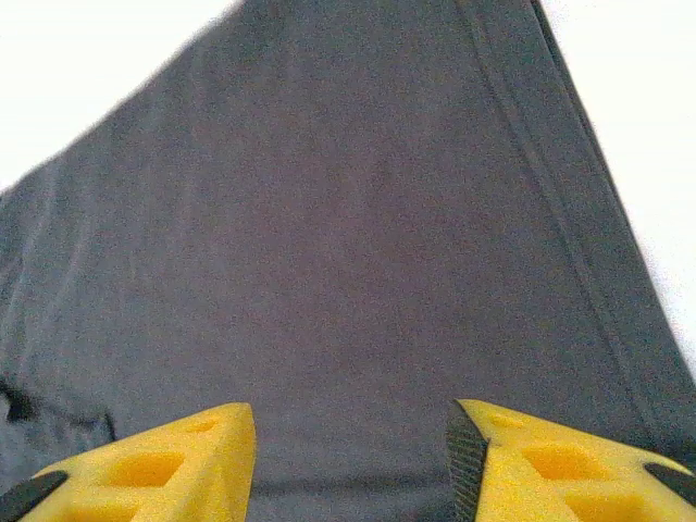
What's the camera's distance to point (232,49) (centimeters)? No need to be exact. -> 22 centimeters
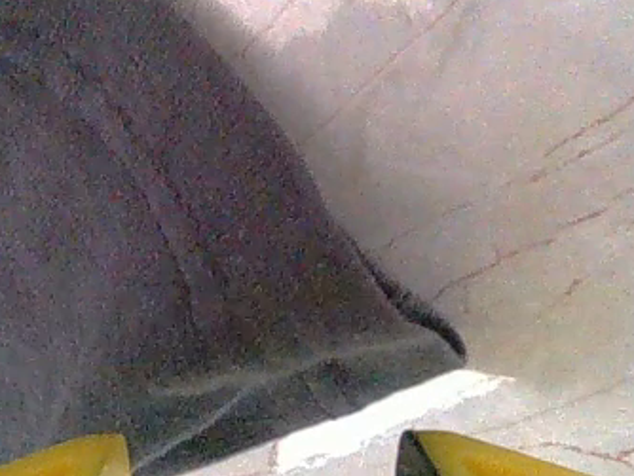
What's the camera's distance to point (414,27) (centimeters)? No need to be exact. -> 9 centimeters
